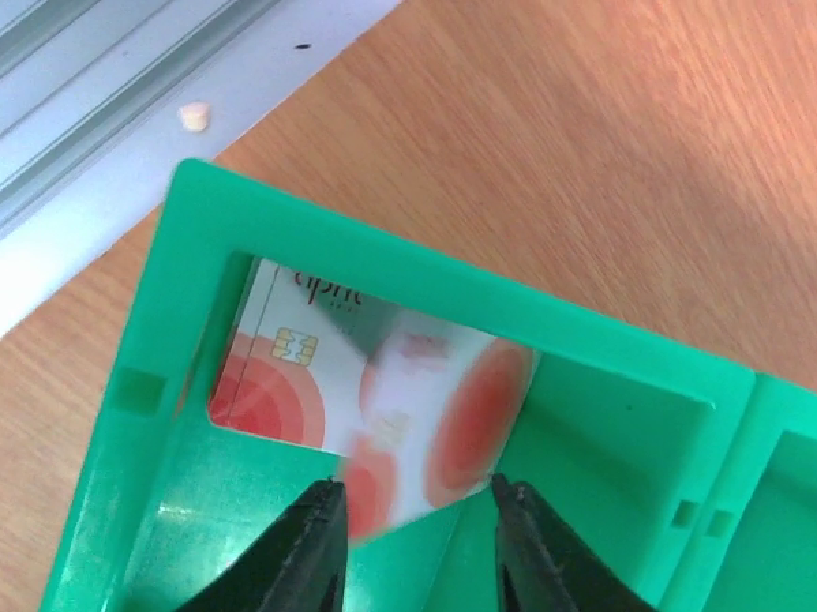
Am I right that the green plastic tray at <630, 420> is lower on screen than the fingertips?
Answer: no
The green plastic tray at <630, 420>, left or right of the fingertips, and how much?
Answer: 5.1 centimeters to the right
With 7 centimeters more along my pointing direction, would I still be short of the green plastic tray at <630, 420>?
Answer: no
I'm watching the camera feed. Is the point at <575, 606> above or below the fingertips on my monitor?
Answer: below
